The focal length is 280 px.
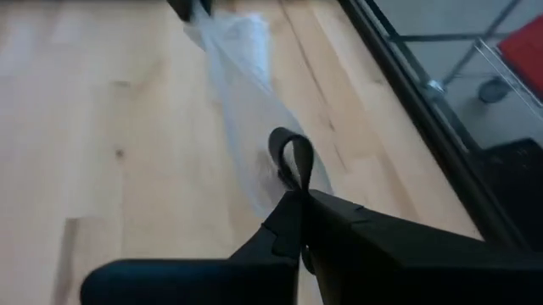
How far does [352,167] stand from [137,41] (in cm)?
30.3

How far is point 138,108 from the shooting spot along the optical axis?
0.946ft

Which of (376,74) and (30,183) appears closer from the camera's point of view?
(30,183)

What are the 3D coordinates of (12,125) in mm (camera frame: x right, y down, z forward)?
(-250, -27, 261)

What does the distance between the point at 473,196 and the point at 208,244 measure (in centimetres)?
25.2

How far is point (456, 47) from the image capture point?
5.561 feet

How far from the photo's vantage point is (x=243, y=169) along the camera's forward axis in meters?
0.26

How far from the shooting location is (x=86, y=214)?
225 mm

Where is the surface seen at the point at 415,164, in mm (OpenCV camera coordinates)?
(152, 11, 291)

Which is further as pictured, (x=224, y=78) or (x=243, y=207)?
(x=224, y=78)

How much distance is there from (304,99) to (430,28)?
193.1 cm

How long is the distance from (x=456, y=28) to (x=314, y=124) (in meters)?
2.10

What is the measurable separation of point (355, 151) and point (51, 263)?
0.922 feet

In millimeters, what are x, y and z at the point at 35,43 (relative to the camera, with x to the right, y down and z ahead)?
(-281, -131, 322)

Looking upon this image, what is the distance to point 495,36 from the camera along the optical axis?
1.02m

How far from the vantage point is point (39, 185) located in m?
0.23

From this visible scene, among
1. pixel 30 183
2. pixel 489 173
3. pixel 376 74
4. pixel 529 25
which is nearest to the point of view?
pixel 30 183

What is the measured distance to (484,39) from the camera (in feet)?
3.45

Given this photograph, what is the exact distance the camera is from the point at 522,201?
1.508 feet

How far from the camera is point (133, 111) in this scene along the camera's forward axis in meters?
0.29

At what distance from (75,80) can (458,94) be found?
1.69m

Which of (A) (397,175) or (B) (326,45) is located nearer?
(A) (397,175)

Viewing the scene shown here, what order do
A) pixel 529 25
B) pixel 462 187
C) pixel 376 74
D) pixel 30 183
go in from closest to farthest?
pixel 30 183
pixel 462 187
pixel 376 74
pixel 529 25
